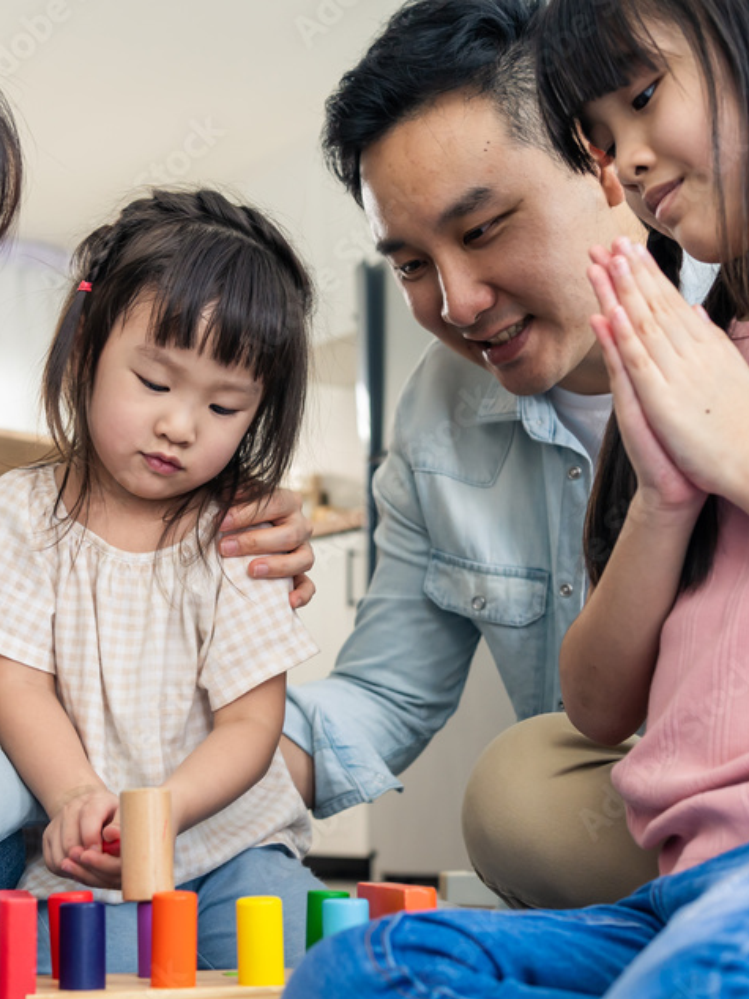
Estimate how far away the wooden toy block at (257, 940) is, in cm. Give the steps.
Edges: (259, 895), (261, 986)
Physical size: about 5.4 cm
Apparent size = sqrt((261 - 259)^2 + (986 - 895)^2) = 91 px
Focal length: about 1230 px
Depth = focal length * physical size / apparent size = 1230 * 5.4 / 91 = 73.0 cm
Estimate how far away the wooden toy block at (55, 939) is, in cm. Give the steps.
Edges: (90, 890), (52, 976)
Physical size: about 5.9 cm
Apparent size = sqrt((90 - 52)^2 + (976 - 890)^2) = 94 px
Depth = focal length * physical size / apparent size = 1230 * 5.9 / 94 = 77.2 cm
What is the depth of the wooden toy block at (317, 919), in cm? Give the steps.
Edges: (311, 889), (311, 946)
Physical size: about 3.6 cm
Apparent size = 946 - 889 = 57 px
Depth = focal length * physical size / apparent size = 1230 * 3.6 / 57 = 77.7 cm
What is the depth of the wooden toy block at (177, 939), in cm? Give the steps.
Edges: (174, 890), (174, 988)
Physical size: about 5.8 cm
Apparent size = 988 - 890 = 98 px
Depth = focal length * physical size / apparent size = 1230 * 5.8 / 98 = 72.8 cm
